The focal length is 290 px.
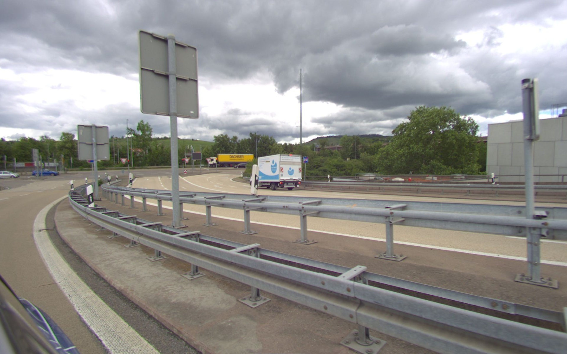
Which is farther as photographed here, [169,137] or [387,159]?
[387,159]

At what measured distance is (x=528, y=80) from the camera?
2622 mm

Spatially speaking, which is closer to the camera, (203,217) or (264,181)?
(203,217)

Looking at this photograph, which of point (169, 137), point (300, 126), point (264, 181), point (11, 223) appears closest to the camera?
point (169, 137)

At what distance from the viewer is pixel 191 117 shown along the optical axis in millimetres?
6291

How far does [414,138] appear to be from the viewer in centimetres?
5329

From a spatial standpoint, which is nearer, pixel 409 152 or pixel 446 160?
pixel 409 152

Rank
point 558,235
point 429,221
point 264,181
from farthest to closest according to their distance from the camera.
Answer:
point 264,181 > point 429,221 > point 558,235

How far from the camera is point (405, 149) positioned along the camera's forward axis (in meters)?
52.5

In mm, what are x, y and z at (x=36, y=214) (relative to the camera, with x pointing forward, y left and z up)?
(12599, 10380, -1610)

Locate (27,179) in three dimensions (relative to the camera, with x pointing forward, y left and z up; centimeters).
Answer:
(5641, 4829, -67)

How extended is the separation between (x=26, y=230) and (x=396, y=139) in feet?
194

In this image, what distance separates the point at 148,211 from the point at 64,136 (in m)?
88.8

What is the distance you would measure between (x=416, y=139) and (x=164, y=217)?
54016 millimetres

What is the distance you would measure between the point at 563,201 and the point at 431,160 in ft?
150

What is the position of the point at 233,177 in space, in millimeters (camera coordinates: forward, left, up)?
(60268, 9419, -322)

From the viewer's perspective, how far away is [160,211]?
921 centimetres

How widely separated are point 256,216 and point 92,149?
32.8ft

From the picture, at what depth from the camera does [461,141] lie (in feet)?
163

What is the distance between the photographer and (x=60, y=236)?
7683 mm

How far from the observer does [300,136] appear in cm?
7476

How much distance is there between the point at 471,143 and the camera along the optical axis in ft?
162

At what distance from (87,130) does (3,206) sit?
7.69 meters
